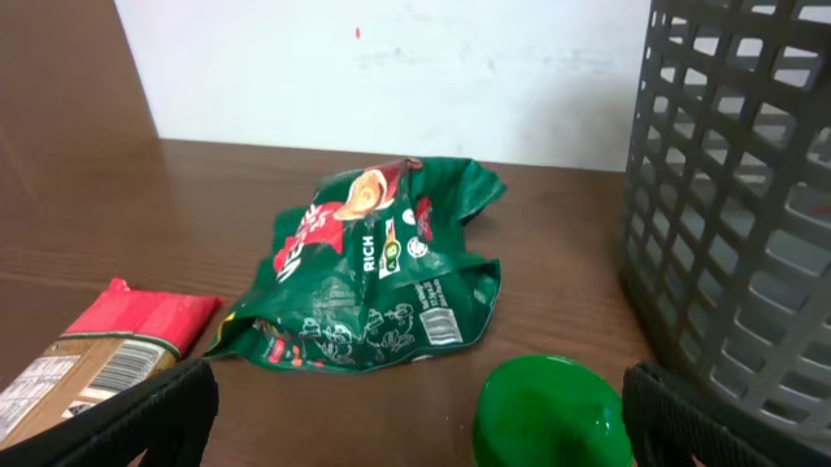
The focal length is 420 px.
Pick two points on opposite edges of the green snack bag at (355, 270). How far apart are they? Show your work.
Real size ≈ 16.0 cm
Edges: (351, 372), (360, 170)
Apparent size = √((360 - 351)² + (372 - 170)²) = 202 px
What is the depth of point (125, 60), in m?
0.619
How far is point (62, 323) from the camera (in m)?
0.339
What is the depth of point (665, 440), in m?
0.079
